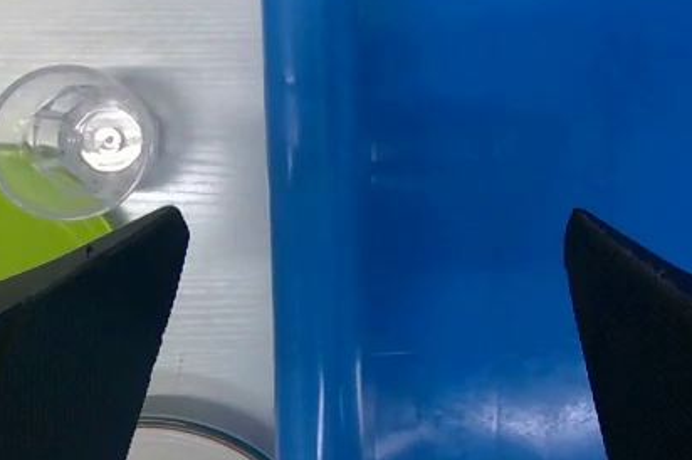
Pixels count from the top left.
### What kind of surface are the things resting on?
A pale surface with a wood-grain look

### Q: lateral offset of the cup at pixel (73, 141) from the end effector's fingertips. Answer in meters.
left: 0.156m

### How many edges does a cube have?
Twelve edges

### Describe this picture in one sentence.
Two dark gripper fingers reach in over a pale surface with a clear plastic cup, something bright green, a large glossy blue sheet or object, and part of a round-edged object at the bottom.

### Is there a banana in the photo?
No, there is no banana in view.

